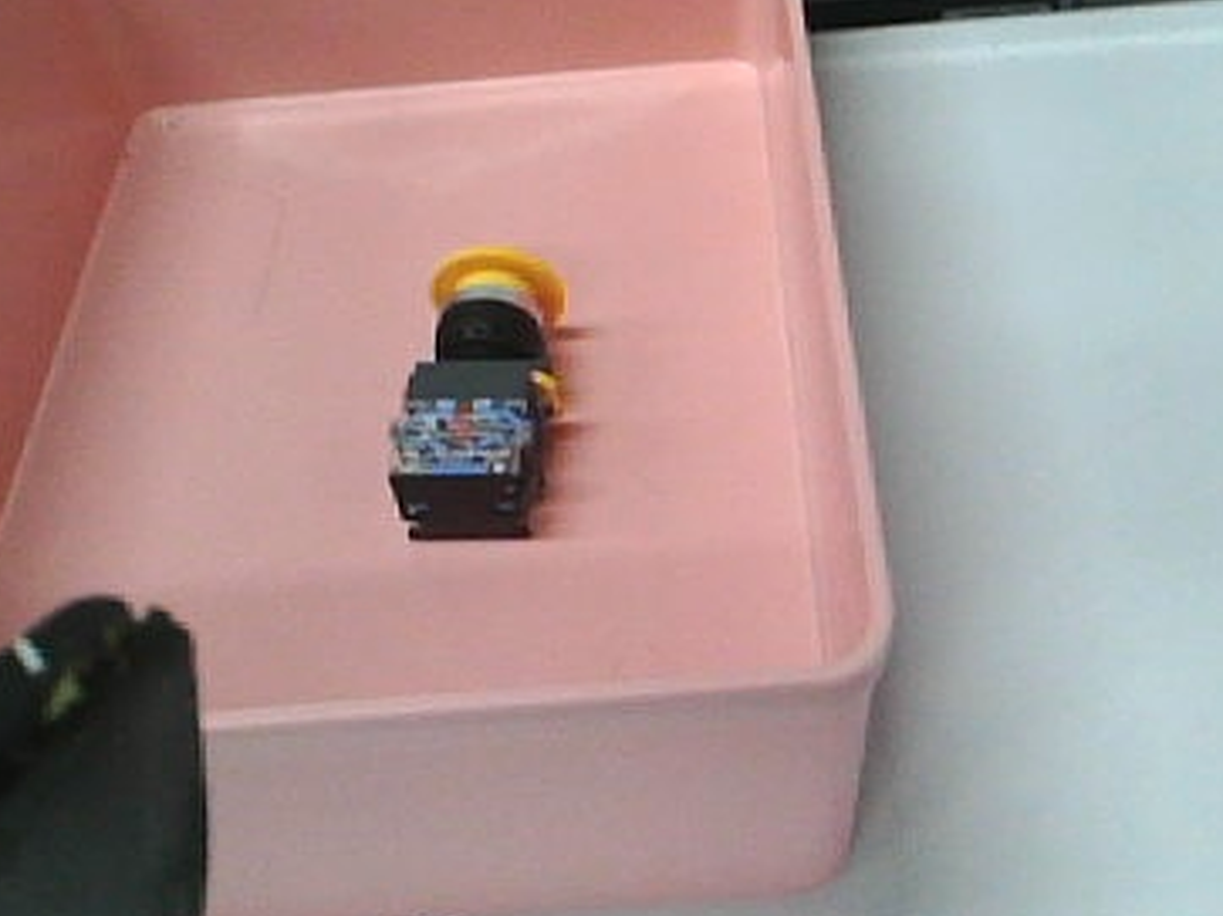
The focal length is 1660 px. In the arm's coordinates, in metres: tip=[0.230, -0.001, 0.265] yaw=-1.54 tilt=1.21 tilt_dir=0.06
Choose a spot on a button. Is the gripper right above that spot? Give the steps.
Button: pixel (484, 390)
Going straight down, the gripper lands: below the picture
Offset right in the picture: about -0.082 m
Offset up in the picture: about 0.241 m
Picture right, in the arm's axes = (cos(yaw), sin(yaw)) = (cos(-1.54), sin(-1.54)) = (0.031, -1.000)
Picture up, in the arm's axes = (-sin(yaw), cos(yaw)) = (1.000, 0.031)
Move = offset right * picture right + offset up * picture up = -0.082 * (0.031, -1.000) + 0.241 * (1.000, 0.031) = (0.238, 0.089) m
Target = tip + move = (0.230, -0.001) + (0.238, 0.089) = (0.468, 0.088) m
Distance to move = sqrt(0.238^2 + 0.089^2) = 0.254 m
Lined up (within 0.02 m)? 0.254 >= 0.02, so no
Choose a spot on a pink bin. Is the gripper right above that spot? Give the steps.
Pink bin: pixel (836, 461)
Going straight down, the gripper lands: below the picture
Offset right in the picture: about 0.009 m
Offset up in the picture: about 0.171 m
Picture right, in the arm's axes = (cos(yaw), sin(yaw)) = (cos(-1.54), sin(-1.54)) = (0.031, -1.000)
Picture up, in the arm's axes = (-sin(yaw), cos(yaw)) = (1.000, 0.031)
Move = offset right * picture right + offset up * picture up = 0.009 * (0.031, -1.000) + 0.171 * (1.000, 0.031) = (0.171, -0.004) m
Target = tip + move = (0.230, -0.001) + (0.171, -0.004) = (0.401, -0.005) m
Distance to move = sqrt(0.171^2 + (-0.004)^2) = 0.171 m
Lined up (within 0.02 m)? 0.171 >= 0.02, so no
